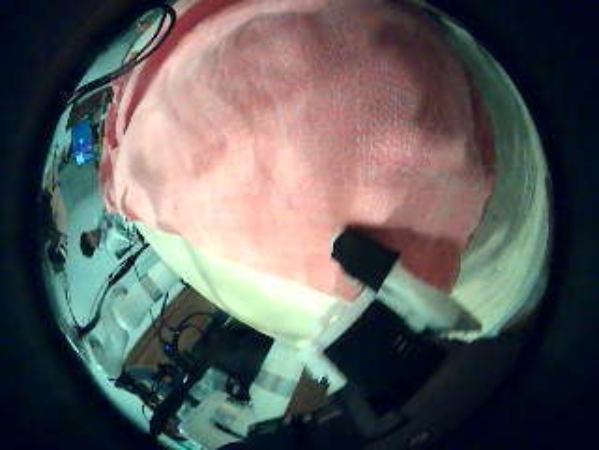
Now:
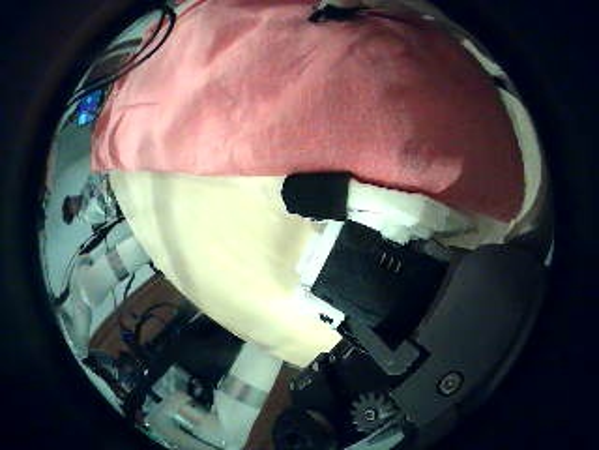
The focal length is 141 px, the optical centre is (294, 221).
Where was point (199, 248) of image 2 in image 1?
[224, 273]
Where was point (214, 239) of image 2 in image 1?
[235, 268]
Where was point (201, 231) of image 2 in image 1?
[223, 263]
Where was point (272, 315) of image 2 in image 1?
[289, 318]
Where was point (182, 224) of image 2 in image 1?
[207, 257]
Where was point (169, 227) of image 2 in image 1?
[196, 258]
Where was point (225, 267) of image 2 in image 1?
[247, 286]
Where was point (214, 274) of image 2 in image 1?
[239, 291]
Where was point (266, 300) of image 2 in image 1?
[282, 308]
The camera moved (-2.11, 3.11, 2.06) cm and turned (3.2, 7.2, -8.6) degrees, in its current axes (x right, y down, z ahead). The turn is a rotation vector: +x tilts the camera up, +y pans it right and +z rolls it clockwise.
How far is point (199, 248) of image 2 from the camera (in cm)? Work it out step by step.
Match in image 1: (224, 273)
Lens distortion: too large to triangulate
Estimated depth ~ 11.7 cm
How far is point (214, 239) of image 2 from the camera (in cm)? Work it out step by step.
Match in image 1: (235, 268)
Lens distortion: too large to triangulate
Estimated depth ~ 10.2 cm
